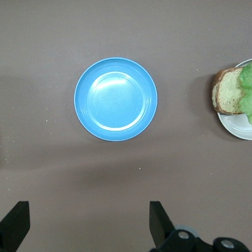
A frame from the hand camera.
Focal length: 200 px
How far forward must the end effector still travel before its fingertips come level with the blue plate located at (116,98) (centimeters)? Around 34.6cm forward.
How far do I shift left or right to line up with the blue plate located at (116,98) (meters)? Probably 0.042m to the right.
